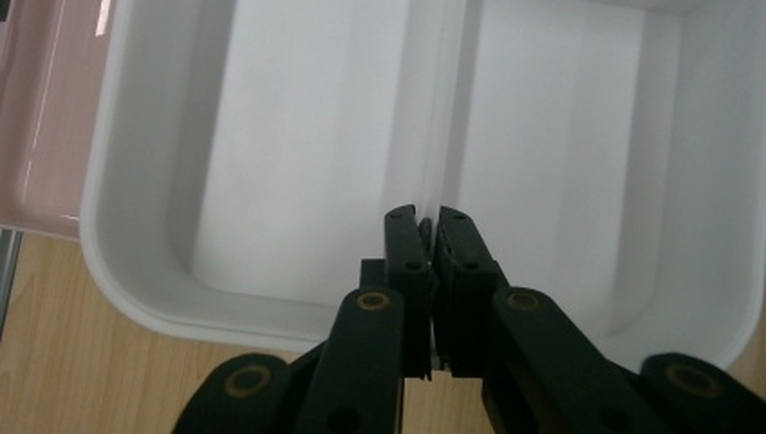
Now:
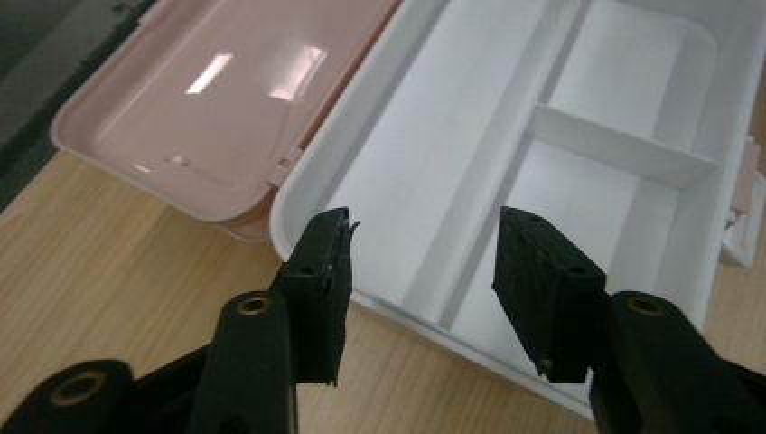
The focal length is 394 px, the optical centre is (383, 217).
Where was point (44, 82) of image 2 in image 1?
out of view
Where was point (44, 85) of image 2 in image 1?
out of view
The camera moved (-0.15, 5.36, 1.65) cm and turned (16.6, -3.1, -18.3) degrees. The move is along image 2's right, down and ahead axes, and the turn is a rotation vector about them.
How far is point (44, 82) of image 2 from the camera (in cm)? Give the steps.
Same point in image 1: out of view, so can't triangulate
Depth ≈ 118.3 cm
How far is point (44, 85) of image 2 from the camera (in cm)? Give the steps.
Same point in image 1: out of view, so can't triangulate
Depth ≈ 117.7 cm
